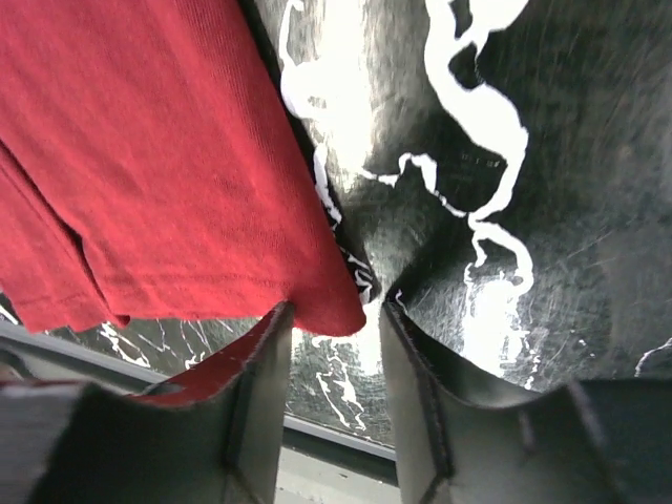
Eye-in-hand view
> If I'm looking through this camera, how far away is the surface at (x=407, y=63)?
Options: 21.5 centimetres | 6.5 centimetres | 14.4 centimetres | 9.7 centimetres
9.7 centimetres
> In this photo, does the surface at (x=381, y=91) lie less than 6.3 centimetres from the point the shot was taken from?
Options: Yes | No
No
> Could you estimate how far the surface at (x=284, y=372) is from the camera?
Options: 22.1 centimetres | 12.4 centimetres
12.4 centimetres
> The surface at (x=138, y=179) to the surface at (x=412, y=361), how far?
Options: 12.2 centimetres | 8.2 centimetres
12.2 centimetres
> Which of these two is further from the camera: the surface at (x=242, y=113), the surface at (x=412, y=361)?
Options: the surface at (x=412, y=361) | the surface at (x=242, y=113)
the surface at (x=242, y=113)
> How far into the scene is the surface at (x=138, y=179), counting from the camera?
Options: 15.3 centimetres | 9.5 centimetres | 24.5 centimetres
15.3 centimetres
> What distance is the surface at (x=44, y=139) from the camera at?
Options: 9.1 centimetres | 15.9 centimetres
15.9 centimetres
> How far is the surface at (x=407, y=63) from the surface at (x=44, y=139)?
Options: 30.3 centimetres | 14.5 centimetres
14.5 centimetres
